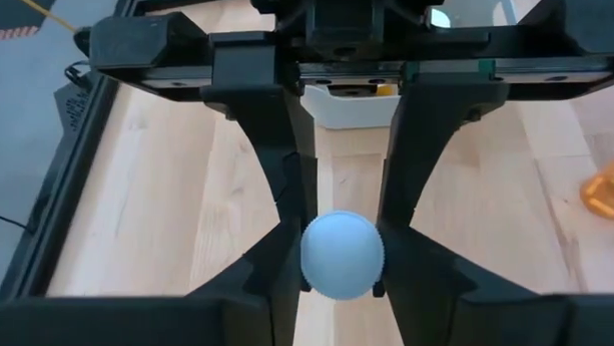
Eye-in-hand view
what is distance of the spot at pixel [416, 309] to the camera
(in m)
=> 0.075 metres
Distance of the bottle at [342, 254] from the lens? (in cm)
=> 9.6 centimetres
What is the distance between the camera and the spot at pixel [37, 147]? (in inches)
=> 66.0 inches
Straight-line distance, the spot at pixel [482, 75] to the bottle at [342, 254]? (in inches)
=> 2.7 inches
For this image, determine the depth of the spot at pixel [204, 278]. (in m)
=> 0.309 metres
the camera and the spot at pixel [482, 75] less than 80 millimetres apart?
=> nope
